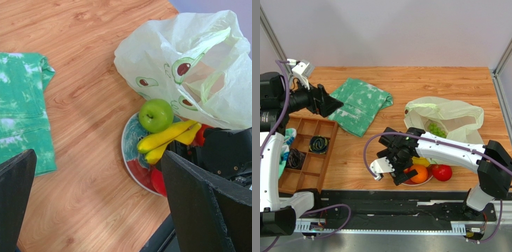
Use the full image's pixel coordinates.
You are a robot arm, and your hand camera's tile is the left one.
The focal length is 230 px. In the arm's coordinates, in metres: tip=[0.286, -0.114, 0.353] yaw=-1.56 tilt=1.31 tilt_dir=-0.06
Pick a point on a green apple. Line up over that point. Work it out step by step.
Green apple: at (156, 114)
Spot straight below the gripper: (52, 205)
Error right in the image: about 0.200 m
Error up in the image: about 0.191 m
Image right, in the arm's axes = (cos(yaw), sin(yaw)) = (cos(-1.56), sin(-1.56)) = (0.011, -1.000)
Image up, in the arm's axes = (-sin(yaw), cos(yaw)) = (1.000, 0.011)
Move = error right * image right + error up * image up = 0.200 * (0.011, -1.000) + 0.191 * (1.000, 0.011) = (0.193, -0.198) m
New position = tip + move = (0.286, -0.114) + (0.193, -0.198) = (0.479, -0.312) m
Length of the move = sqrt(0.193^2 + (-0.198)^2) = 0.277 m
Lined up to begin with (within 0.02 m)? 0.277 >= 0.02, so no
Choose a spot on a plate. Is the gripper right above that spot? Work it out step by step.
Plate: at (130, 158)
Spot straight below the gripper: (52, 205)
Error right in the image: about 0.168 m
Error up in the image: about 0.110 m
Image right, in the arm's axes = (cos(yaw), sin(yaw)) = (cos(-1.56), sin(-1.56)) = (0.011, -1.000)
Image up, in the arm's axes = (-sin(yaw), cos(yaw)) = (1.000, 0.011)
Move = error right * image right + error up * image up = 0.168 * (0.011, -1.000) + 0.110 * (1.000, 0.011) = (0.112, -0.167) m
New position = tip + move = (0.286, -0.114) + (0.112, -0.167) = (0.398, -0.281) m
Length of the move = sqrt(0.112^2 + (-0.167)^2) = 0.201 m
Lined up (within 0.02 m)? 0.201 >= 0.02, so no
